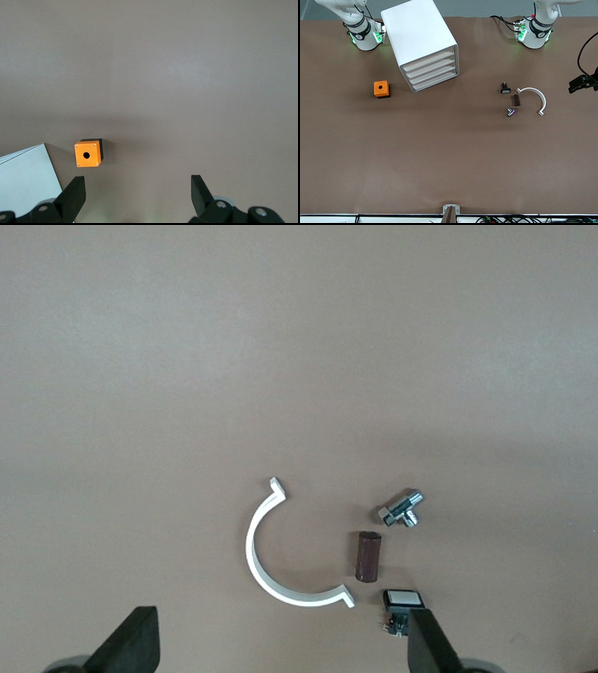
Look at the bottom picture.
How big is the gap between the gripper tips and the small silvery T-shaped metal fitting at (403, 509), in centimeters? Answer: 39.7 centimeters
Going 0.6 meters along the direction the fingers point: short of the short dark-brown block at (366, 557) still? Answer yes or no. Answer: No
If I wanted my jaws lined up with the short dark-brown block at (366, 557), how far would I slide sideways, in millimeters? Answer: 81 millimeters to the right
